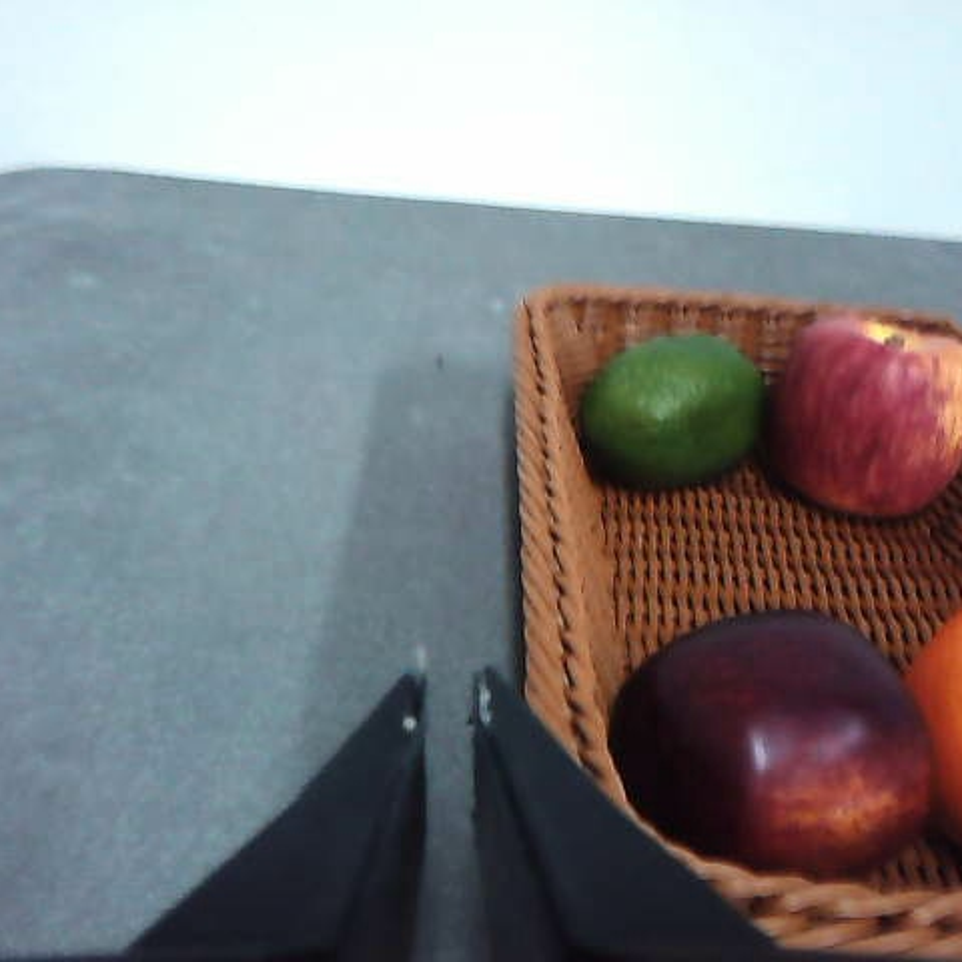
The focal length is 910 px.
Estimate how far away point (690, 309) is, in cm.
39.6
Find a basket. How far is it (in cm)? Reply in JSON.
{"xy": [626, 570], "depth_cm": 31.8}
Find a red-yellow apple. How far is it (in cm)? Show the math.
Position in the image: (876, 399)
Endpoints: (850, 513), (896, 326)
Span in the image = √((896 − 850)² + (513 − 326)²) = 193 px
Physical span ≈ 7.0 cm
Distance = focal length × physical span / span in the image = 910 × 7.0 / 193 = 33.0 cm
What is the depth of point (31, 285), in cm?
52.0
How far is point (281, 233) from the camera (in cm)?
62.6
